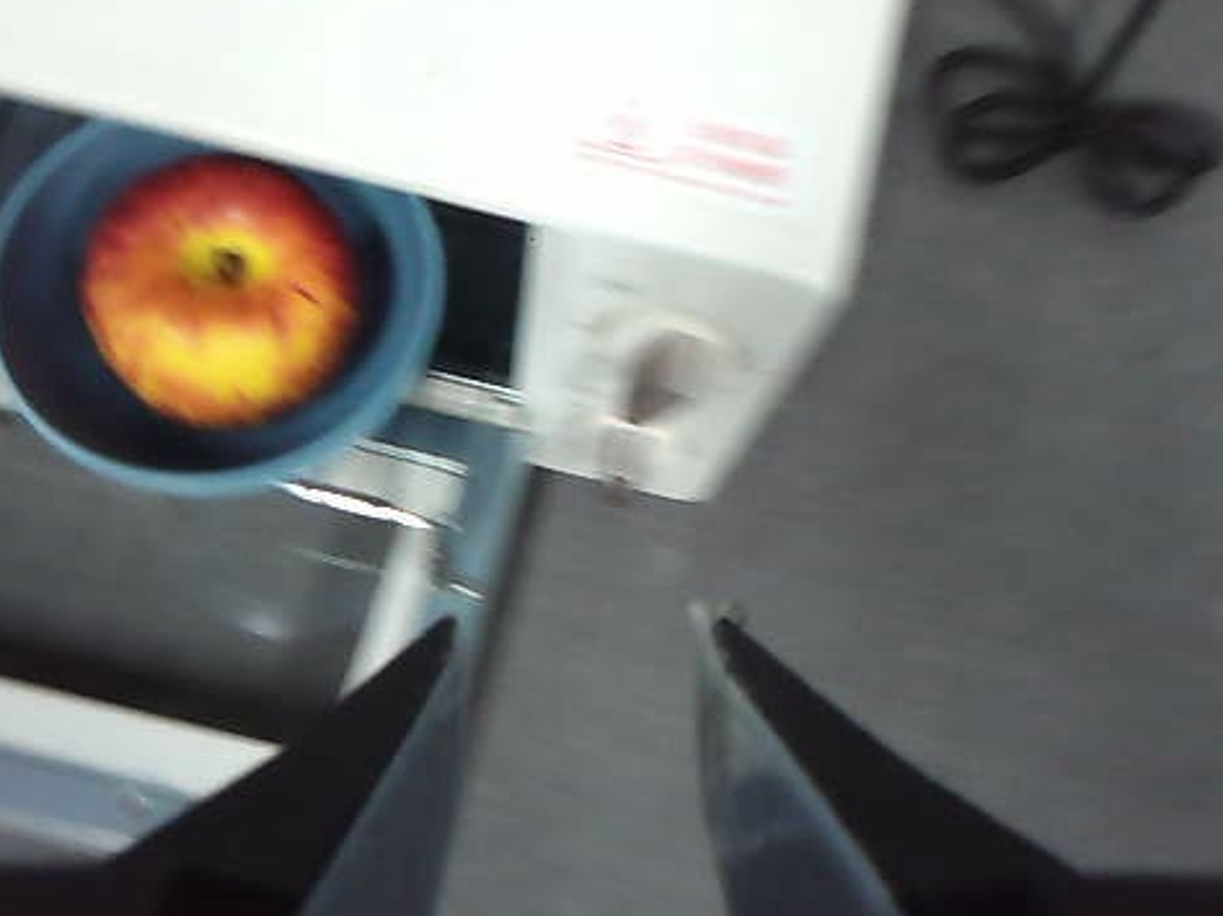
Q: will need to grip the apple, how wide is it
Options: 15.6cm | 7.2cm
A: 7.2cm
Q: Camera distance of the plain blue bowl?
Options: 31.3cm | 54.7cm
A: 31.3cm
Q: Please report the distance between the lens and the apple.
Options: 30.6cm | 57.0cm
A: 30.6cm
